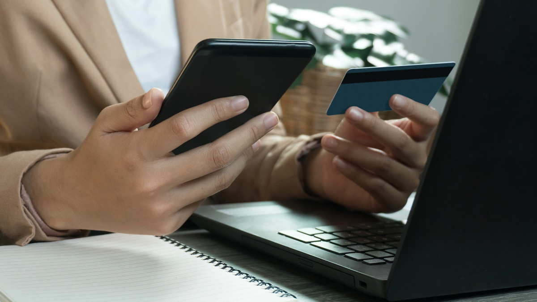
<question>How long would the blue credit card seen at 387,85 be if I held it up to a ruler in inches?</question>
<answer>Approximately 3.8 inches</answer>
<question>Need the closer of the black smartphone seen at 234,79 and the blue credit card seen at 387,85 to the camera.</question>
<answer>The black smartphone</answer>
